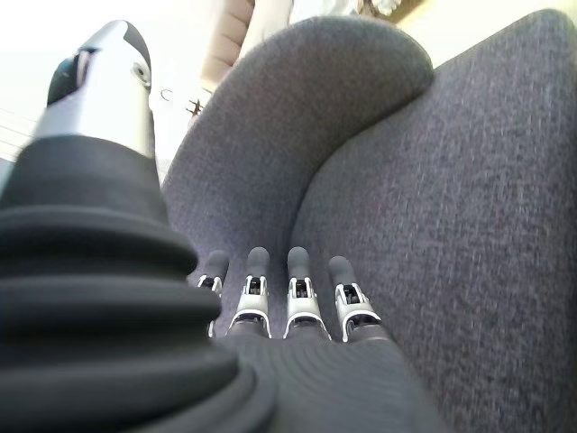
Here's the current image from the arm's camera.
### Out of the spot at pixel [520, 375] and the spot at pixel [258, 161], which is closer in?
the spot at pixel [520, 375]

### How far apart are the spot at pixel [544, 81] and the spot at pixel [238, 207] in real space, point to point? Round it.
63 cm

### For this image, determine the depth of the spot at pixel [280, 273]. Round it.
70 cm

